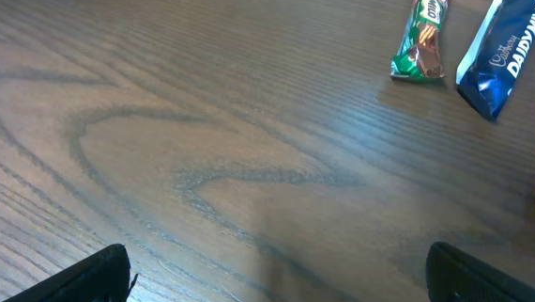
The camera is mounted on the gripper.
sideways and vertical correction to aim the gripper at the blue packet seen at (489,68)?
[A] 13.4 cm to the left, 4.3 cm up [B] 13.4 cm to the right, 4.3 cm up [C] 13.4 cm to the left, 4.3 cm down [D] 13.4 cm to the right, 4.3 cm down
B
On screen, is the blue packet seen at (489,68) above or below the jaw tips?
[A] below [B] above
B
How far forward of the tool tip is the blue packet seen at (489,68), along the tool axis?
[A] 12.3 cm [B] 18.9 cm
A
